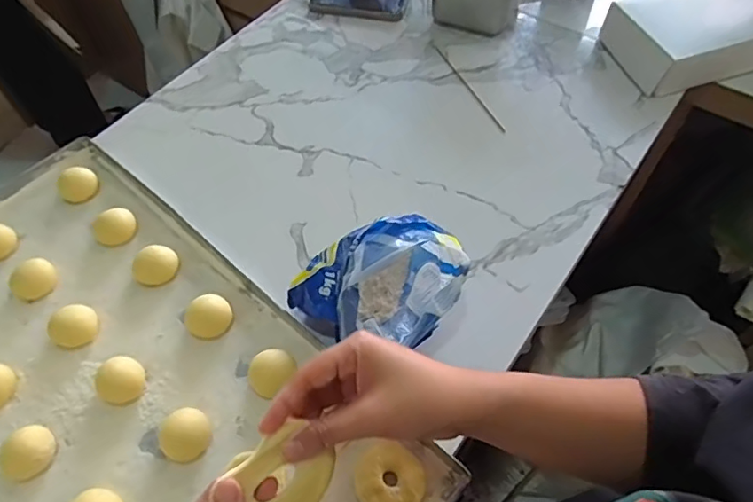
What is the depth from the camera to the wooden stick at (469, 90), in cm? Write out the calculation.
Opposite edges: (434, 45), (506, 133)
Physical size across the view: about 15.7 cm
Apparent size = sqrt((506 - 434)^2 + (133 - 45)^2) = 114 px
Focal length: about 530 px
Distance from the camera = focal length * physical size / apparent size = 530 * 15.7 / 114 = 73.0 cm
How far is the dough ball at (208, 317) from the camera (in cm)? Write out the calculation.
Opposite edges: (183, 317), (234, 316)
Physical size across the view: about 5.3 cm
Apparent size = sqrt((234 - 183)^2 + (317 - 316)^2) = 51 px
Distance from the camera = focal length * physical size / apparent size = 530 * 5.3 / 51 = 55.1 cm
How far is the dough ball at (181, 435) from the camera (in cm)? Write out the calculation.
Opposite edges: (185, 407), (185, 463)
Physical size across the view: about 5.2 cm
Apparent size = 463 - 407 = 56 px
Distance from the camera = focal length * physical size / apparent size = 530 * 5.2 / 56 = 49.2 cm
